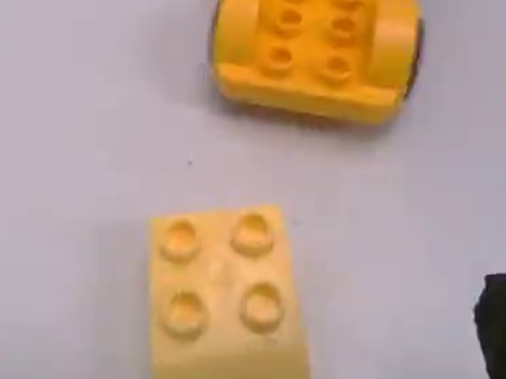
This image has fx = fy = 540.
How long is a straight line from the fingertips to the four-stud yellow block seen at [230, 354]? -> The four-stud yellow block seen at [230, 354] is 1.9 cm away.
